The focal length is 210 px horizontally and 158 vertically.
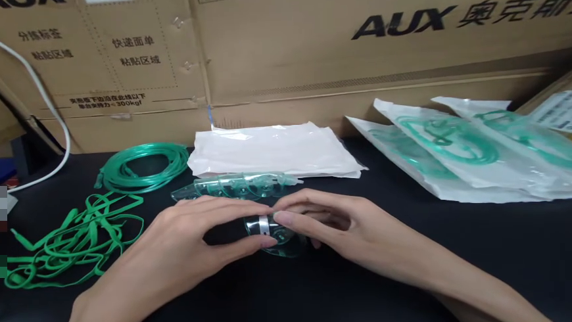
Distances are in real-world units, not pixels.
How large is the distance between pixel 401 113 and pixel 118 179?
541 mm

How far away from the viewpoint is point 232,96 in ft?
1.244

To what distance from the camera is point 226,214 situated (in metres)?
0.164

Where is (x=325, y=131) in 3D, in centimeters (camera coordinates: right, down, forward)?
(7.0, -7.5, 44.7)

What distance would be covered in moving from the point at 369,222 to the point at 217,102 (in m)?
0.343

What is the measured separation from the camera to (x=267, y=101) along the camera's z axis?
407 mm

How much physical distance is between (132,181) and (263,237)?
255mm

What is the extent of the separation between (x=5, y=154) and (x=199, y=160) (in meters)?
0.429

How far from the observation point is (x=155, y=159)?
1.216 feet

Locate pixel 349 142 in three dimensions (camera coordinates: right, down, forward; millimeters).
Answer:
(122, -49, 486)

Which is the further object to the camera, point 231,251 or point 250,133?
point 250,133

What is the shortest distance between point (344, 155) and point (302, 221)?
0.725 ft

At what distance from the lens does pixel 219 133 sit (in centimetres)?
40.5

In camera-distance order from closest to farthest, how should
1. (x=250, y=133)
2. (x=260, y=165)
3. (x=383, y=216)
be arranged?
(x=383, y=216), (x=260, y=165), (x=250, y=133)

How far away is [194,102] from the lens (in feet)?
1.197

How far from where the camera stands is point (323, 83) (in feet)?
1.301

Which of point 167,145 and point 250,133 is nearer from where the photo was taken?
point 167,145

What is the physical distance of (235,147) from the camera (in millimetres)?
370

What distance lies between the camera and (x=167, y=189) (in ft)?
0.994

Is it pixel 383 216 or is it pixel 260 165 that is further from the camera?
pixel 260 165

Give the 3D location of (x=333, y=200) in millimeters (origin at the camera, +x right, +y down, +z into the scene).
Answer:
(40, 47, 209)

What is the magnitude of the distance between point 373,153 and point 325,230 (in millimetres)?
305

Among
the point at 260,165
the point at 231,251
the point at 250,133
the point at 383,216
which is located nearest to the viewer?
the point at 231,251
